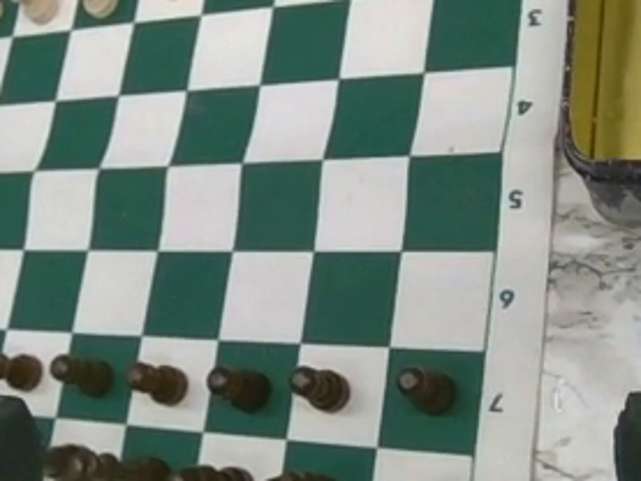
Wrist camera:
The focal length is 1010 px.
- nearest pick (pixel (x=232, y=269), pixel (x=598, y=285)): pixel (x=598, y=285)
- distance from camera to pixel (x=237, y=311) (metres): 0.404
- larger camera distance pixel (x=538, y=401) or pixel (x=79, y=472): pixel (x=79, y=472)
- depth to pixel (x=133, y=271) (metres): 0.432
